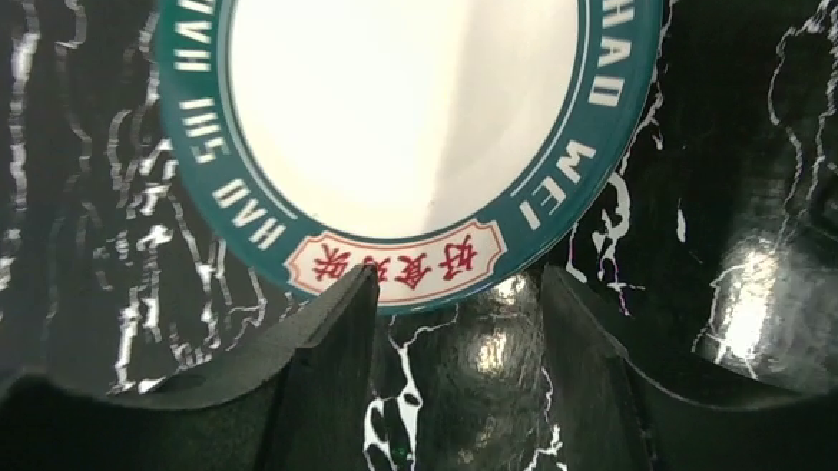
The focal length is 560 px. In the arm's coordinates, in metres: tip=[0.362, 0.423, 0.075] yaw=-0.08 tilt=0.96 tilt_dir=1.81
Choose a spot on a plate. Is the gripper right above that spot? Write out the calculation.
Plate: pixel (406, 45)
Where the gripper would land: (501, 270)
Gap right in the picture ≈ -0.042 m
Gap up in the picture ≈ 0.082 m
Picture right, in the arm's axes = (cos(yaw), sin(yaw)) = (cos(-0.08), sin(-0.08)) = (0.997, -0.080)
Picture up, in the arm's axes = (-sin(yaw), cos(yaw)) = (0.080, 0.997)
Move = gap right · picture right + gap up · picture up = -0.042 · (0.997, -0.080) + 0.082 · (0.080, 0.997) = (-0.035, 0.085) m
Target = tip + move = (0.362, 0.423) + (-0.035, 0.085) = (0.327, 0.508) m
Length of the move = √((-0.035)² + 0.085²) = 0.092 m
Lined up (within 0.02 m)? 0.092 ≥ 0.02, so no
